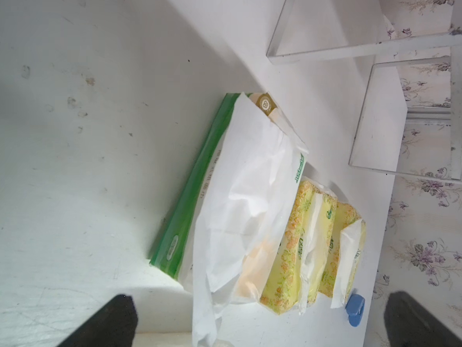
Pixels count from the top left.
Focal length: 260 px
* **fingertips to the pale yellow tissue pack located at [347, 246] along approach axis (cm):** 21.1
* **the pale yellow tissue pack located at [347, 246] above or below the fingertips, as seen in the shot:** above
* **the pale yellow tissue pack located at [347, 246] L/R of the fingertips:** right
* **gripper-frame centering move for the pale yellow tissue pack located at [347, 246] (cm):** right: 11.7; down: 18.2
